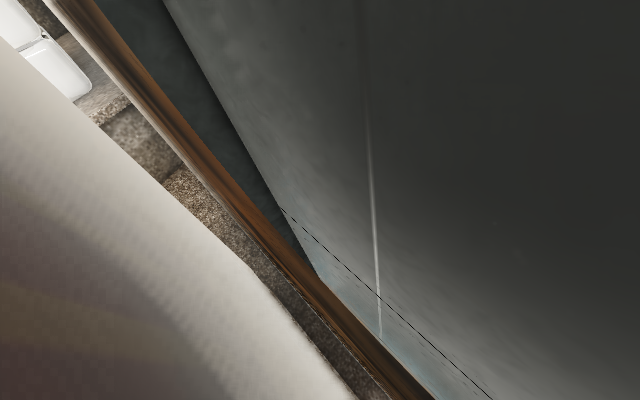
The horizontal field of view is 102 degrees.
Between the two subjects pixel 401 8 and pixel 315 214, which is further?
pixel 315 214

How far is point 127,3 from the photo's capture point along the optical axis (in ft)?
0.754

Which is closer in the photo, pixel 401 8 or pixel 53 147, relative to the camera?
pixel 53 147

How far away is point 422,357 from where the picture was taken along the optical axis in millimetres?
428

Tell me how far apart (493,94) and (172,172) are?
2.426ft

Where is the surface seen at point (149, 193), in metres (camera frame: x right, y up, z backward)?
(-0.070, 0.003, -0.107)

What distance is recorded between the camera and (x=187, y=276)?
2.70 inches

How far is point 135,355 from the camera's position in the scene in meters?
0.030

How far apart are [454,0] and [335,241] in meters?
0.305

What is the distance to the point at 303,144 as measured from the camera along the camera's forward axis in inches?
8.54

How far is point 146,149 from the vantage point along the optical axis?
0.605m

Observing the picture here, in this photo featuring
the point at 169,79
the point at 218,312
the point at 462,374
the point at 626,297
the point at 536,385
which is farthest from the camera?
the point at 462,374

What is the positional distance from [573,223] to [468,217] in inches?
1.56

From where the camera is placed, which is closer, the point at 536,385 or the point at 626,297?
the point at 626,297

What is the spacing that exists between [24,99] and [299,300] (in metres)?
0.402

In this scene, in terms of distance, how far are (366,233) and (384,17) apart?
0.595 ft

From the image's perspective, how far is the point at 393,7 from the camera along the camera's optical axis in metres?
0.085

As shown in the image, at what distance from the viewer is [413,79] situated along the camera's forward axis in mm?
97

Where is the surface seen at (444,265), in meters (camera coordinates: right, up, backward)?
(0.083, -0.043, -0.172)

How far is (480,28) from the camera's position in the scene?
71 millimetres

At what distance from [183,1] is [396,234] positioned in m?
0.251

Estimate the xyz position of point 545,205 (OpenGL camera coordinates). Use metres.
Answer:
(0.079, -0.002, -0.091)

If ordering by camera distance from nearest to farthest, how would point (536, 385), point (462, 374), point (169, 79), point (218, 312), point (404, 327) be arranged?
point (218, 312), point (536, 385), point (169, 79), point (462, 374), point (404, 327)
